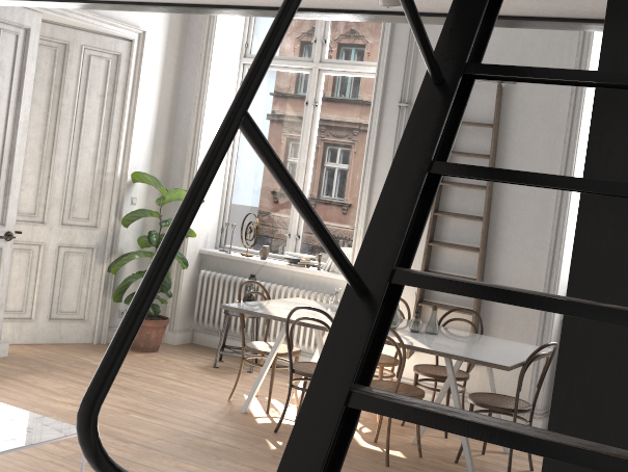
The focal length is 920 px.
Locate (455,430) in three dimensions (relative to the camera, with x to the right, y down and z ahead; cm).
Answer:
(23, 32, 153)

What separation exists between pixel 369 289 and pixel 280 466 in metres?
0.35

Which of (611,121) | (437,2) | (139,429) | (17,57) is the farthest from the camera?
(17,57)

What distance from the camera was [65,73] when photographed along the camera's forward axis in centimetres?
815

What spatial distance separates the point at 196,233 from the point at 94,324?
131cm

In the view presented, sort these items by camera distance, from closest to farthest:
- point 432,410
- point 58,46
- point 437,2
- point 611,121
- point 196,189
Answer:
point 196,189 < point 432,410 < point 611,121 < point 437,2 < point 58,46

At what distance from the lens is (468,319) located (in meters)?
7.60

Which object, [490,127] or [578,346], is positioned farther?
[490,127]

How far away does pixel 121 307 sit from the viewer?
890 centimetres

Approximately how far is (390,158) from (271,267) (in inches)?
67.2

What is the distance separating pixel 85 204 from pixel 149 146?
34.7 inches

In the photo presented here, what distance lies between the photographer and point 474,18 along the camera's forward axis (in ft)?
6.34

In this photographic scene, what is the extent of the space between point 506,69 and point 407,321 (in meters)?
5.38

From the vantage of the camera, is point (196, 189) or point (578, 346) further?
point (578, 346)

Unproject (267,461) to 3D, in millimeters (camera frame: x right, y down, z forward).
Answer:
(-287, 1393, 5785)

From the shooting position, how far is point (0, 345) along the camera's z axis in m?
7.64

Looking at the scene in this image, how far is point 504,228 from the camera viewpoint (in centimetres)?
745

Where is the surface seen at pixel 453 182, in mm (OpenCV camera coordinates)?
(1164, -447, 7637)

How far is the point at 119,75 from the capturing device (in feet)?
27.7

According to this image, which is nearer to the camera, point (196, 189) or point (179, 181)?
point (196, 189)

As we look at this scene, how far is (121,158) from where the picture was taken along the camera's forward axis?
28.1 ft

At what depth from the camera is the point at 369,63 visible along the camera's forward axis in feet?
28.3

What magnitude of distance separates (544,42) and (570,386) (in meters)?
5.74
